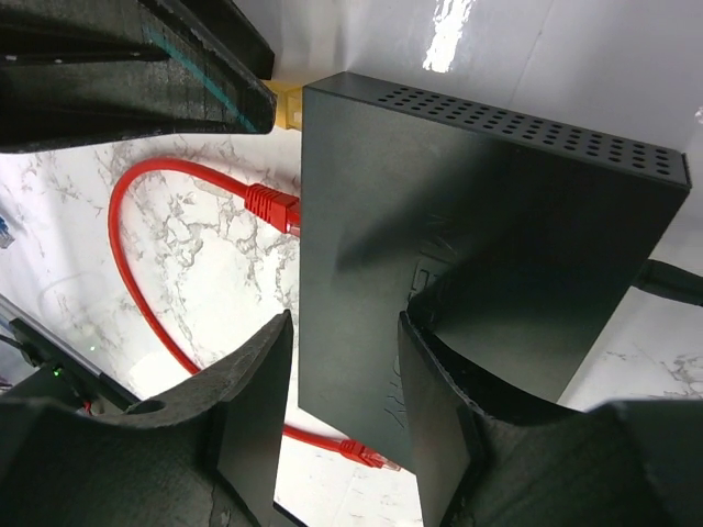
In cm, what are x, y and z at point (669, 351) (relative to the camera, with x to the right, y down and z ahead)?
(10.1, 2.8, 13.4)

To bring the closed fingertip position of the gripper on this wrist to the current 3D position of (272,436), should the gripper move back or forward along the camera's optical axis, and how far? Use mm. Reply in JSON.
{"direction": "back", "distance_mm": 38}

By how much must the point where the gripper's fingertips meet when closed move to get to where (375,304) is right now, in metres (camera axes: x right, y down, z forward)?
(0.011, -0.006, 0.005)

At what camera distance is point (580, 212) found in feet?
0.334

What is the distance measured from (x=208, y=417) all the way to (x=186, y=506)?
0.040 feet

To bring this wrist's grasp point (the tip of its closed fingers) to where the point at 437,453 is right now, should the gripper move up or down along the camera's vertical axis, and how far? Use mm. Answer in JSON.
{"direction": "down", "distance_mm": 18}

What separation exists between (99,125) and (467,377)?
11.8 cm

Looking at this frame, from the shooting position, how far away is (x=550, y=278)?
114mm

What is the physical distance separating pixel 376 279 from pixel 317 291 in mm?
28

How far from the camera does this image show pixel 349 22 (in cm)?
13.2

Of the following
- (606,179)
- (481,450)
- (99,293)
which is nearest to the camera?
(481,450)

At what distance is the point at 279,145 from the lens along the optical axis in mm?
171

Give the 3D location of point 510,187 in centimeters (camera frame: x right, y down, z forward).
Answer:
(4.0, -1.9, 10.7)

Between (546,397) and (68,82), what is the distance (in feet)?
0.543

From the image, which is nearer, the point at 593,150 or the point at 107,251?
the point at 593,150

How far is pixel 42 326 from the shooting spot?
472 millimetres

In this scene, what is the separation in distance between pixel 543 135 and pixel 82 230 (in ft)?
1.000

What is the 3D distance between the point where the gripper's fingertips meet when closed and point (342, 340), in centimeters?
2.5

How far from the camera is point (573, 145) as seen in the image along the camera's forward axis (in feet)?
0.335

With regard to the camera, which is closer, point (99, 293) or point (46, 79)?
point (46, 79)

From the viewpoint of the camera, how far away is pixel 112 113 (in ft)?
0.397

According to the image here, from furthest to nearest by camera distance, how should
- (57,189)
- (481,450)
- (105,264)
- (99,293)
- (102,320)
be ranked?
(102,320)
(99,293)
(105,264)
(57,189)
(481,450)

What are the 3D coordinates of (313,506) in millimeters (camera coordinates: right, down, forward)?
(-29, 195, 343)

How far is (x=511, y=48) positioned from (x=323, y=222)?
0.246 feet

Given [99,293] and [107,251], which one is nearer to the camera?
[107,251]

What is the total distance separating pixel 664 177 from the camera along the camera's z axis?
92 mm

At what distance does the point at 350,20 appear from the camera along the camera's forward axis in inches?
5.19
